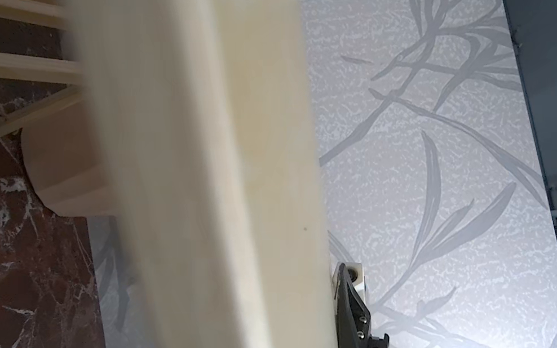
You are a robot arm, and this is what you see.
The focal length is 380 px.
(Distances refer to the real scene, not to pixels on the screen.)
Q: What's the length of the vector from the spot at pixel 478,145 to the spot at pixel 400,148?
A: 18.1 centimeters.
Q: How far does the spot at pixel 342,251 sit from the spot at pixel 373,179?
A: 15.8 centimeters.
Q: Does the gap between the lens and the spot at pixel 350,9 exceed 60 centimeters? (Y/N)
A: Y.
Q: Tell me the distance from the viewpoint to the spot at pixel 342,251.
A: 77.5 centimeters.
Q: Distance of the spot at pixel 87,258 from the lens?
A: 65.8 centimeters.
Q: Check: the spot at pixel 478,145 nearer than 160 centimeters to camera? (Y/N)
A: Y.
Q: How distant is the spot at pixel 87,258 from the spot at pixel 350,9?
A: 69.4 centimeters.
